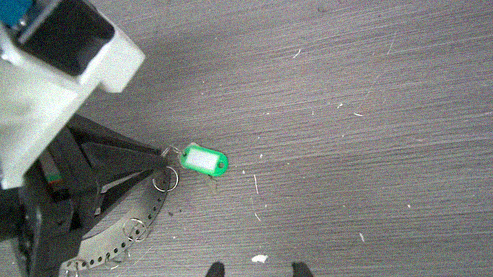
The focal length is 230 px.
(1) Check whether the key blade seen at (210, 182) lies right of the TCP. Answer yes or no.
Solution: No
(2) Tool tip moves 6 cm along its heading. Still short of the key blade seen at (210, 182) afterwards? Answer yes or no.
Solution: Yes
